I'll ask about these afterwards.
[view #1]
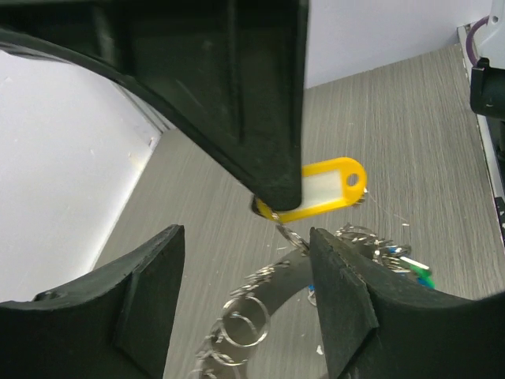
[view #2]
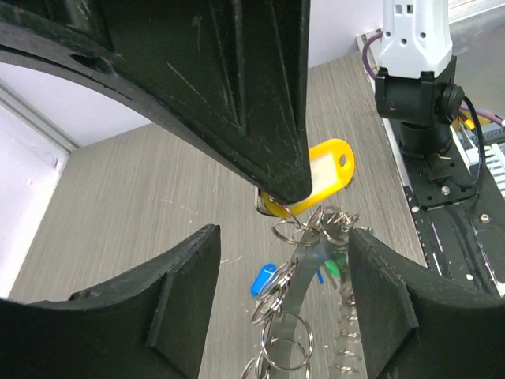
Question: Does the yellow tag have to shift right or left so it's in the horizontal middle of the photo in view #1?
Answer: Left.

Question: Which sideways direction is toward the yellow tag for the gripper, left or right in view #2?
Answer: Right.

